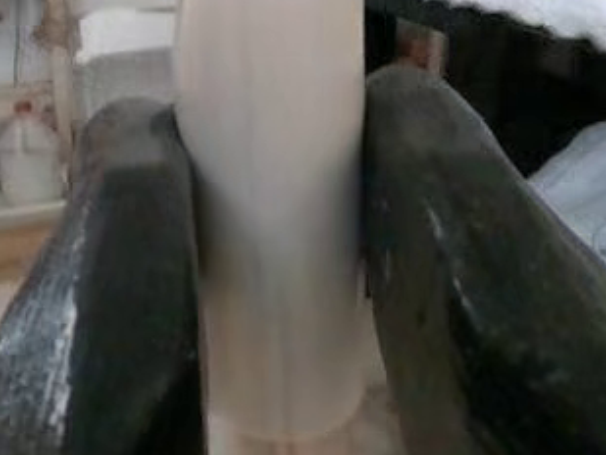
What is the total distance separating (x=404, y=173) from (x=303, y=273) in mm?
20

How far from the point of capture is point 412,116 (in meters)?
0.084

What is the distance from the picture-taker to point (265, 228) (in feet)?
0.281

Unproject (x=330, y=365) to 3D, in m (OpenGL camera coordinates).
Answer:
(0.003, -0.017, -0.101)

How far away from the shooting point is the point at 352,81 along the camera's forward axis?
0.268 feet

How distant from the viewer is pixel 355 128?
0.085 meters

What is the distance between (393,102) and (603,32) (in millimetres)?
762

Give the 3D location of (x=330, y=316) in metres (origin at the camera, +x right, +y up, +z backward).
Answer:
(0.003, -0.010, -0.097)

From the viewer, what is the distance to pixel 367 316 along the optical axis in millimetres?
103

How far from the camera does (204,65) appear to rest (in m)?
0.077

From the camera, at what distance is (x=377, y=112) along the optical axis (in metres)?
0.087

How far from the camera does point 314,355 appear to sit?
9.8 cm

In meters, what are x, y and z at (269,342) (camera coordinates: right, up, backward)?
(-0.004, -0.013, -0.096)

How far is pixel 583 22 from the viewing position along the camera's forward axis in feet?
2.594
